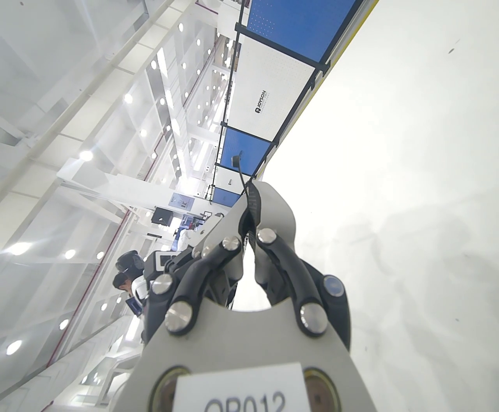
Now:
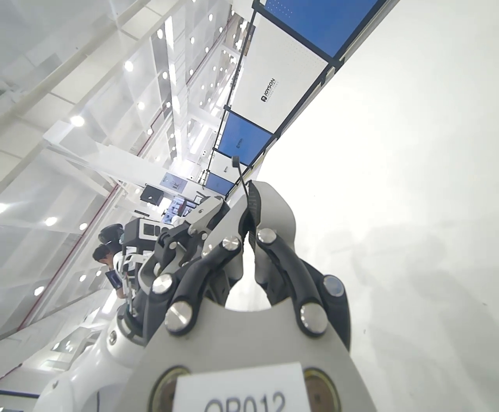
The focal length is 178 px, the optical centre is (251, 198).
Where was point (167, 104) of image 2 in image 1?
[167, 128]
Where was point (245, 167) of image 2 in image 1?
[248, 177]
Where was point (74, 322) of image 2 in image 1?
[100, 352]
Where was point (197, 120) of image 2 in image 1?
[197, 138]
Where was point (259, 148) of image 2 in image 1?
[259, 158]
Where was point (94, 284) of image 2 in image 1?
[115, 312]
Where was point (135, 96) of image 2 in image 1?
[137, 124]
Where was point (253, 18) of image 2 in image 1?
[238, 37]
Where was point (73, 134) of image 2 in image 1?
[83, 169]
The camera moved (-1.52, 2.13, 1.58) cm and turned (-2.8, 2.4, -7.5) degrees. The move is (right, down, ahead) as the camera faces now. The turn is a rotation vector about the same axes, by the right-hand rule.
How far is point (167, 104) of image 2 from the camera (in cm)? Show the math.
Same point in image 1: (167, 128)
Lens distortion: small
Corrected for the turn = (167, 128) rotated by (2.8, -2.4, 7.5) degrees = (167, 105)
Shift in y = 105 − 104 = 1 px, too small to triangulate
Depth by eye ≈ 738.3 cm
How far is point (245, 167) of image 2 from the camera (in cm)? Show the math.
Same point in image 1: (248, 177)
Lens distortion: small
Corrected for the turn = (248, 177) rotated by (2.8, -2.4, 7.5) degrees = (244, 167)
Shift in x = 244 − 245 = -1 px, too small to triangulate
Depth by eye ≈ 435.9 cm
